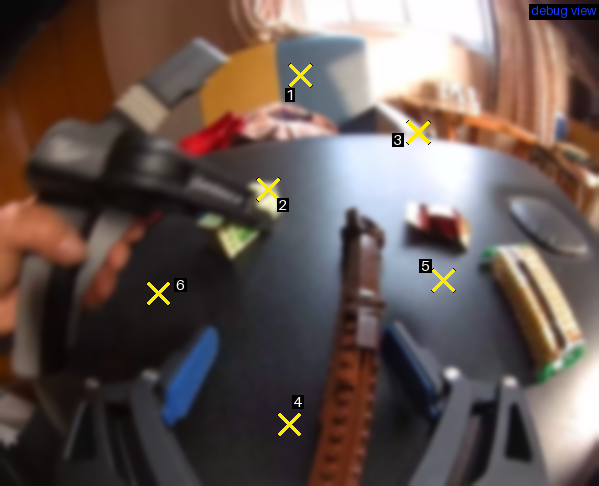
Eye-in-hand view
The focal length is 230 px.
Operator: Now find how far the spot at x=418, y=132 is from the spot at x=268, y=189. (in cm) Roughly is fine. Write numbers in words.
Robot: forty-seven centimetres
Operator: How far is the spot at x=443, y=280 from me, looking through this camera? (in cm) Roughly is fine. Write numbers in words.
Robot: thirteen centimetres
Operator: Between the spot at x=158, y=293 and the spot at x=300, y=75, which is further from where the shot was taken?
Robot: the spot at x=300, y=75
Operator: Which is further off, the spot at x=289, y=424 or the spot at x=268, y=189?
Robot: the spot at x=268, y=189
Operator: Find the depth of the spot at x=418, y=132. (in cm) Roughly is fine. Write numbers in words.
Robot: forty-four centimetres
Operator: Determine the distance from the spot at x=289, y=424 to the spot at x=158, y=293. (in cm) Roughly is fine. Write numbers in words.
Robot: fourteen centimetres
